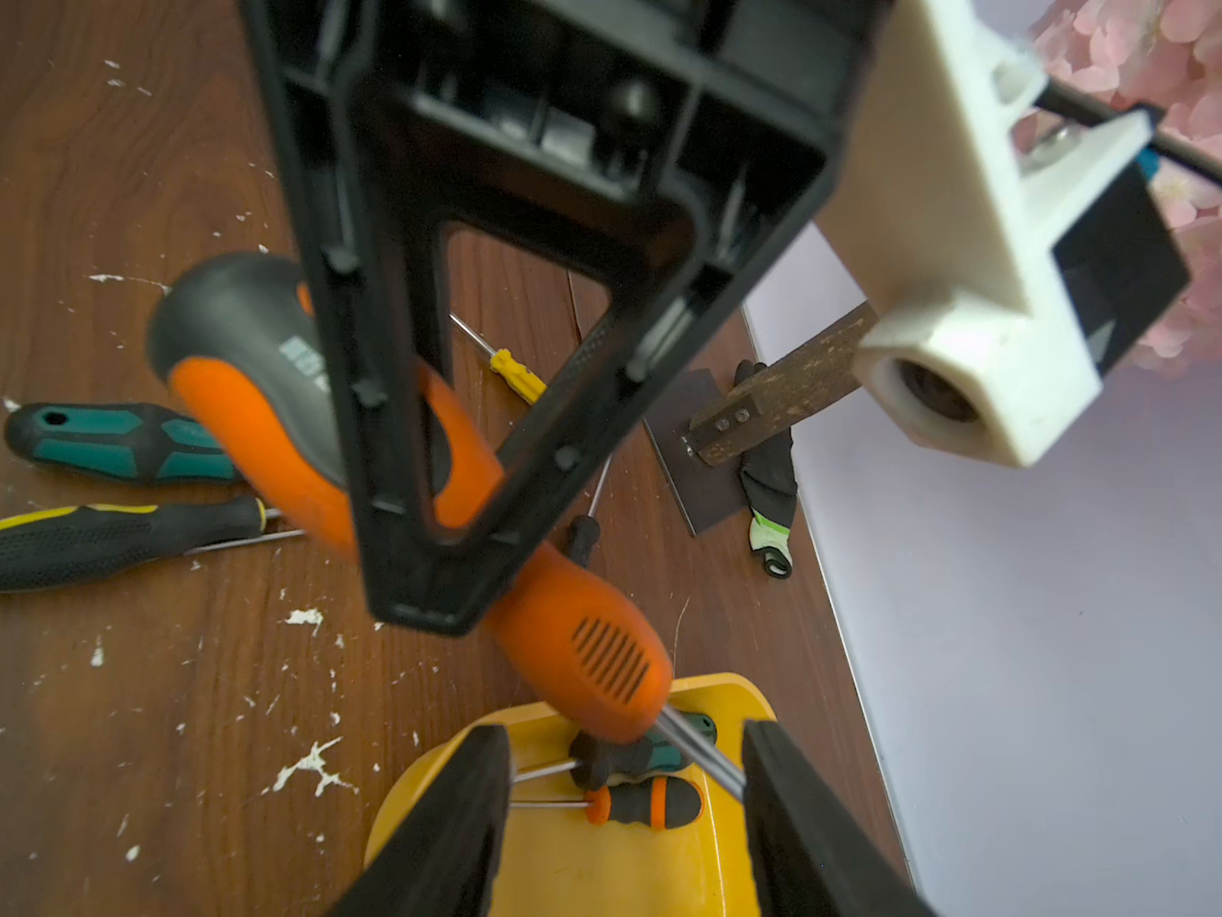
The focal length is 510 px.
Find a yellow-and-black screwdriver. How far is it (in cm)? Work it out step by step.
Location: (59, 545)
Edge pixels: (116, 505), (128, 567)
Span in the image = sqrt((128 - 116)^2 + (567 - 505)^2) = 63 px
Actual span ≈ 2.3 cm
Depth = focal length * actual span / span in the image = 510 * 2.3 / 63 = 18.6 cm
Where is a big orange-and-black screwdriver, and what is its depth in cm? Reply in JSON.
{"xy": [233, 332], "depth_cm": 6.6}
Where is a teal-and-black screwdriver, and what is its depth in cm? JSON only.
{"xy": [136, 444], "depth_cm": 21.0}
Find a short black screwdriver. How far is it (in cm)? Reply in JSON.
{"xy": [661, 804], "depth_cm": 29.4}
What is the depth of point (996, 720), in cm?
46.9
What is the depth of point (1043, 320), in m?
0.088
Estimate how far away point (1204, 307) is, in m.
0.247
